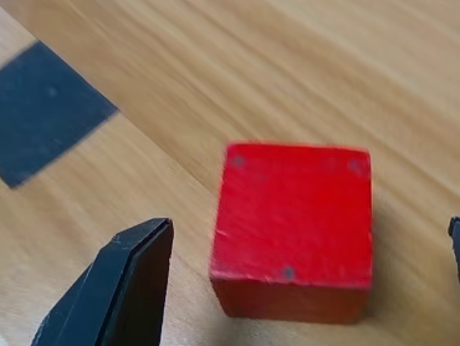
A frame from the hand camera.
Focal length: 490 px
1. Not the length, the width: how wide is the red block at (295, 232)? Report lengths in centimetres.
3.8 centimetres
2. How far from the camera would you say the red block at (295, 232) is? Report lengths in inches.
4.6 inches
